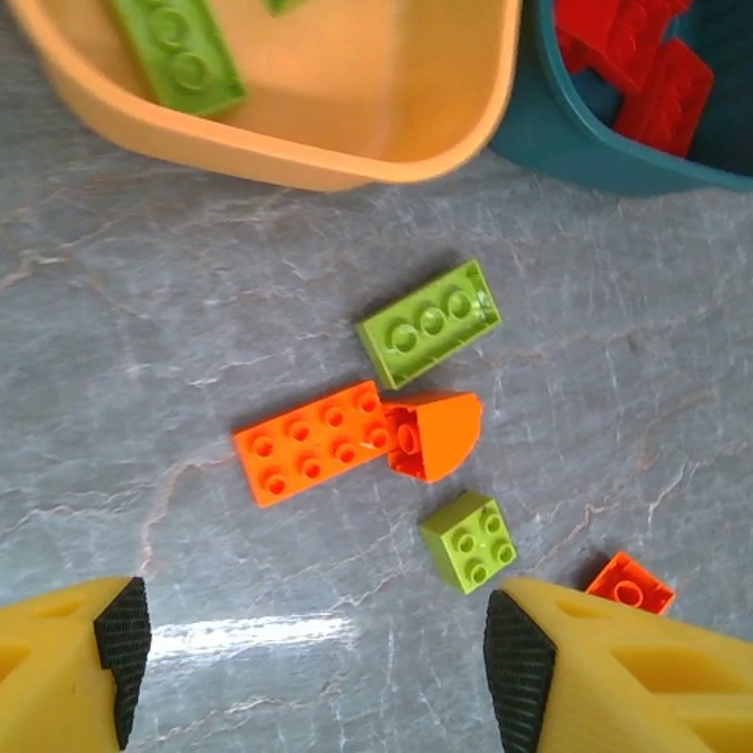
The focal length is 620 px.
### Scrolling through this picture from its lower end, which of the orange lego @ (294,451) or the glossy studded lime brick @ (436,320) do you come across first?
The orange lego.

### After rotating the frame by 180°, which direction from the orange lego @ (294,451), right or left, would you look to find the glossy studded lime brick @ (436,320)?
Left.

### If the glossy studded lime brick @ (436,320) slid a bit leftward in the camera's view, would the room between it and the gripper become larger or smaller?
Smaller.

